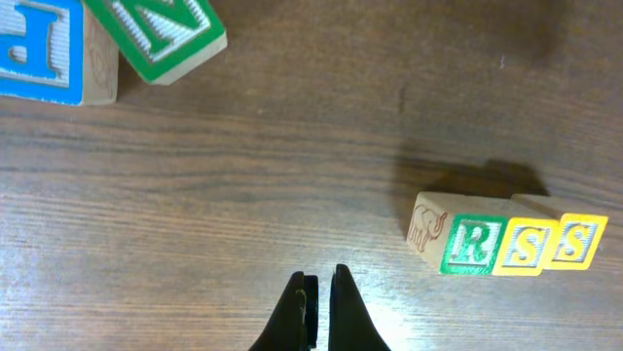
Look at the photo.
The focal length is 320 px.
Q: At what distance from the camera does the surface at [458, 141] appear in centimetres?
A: Measured from the camera, the surface at [458, 141] is 16.3 centimetres away.
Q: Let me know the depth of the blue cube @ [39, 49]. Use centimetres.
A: The blue cube @ [39, 49] is at a depth of 9.0 centimetres.
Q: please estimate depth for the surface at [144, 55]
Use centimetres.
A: In camera coordinates, the surface at [144, 55] has a depth of 9.6 centimetres.
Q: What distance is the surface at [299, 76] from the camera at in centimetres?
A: The distance between the lens and the surface at [299, 76] is 13.8 centimetres.
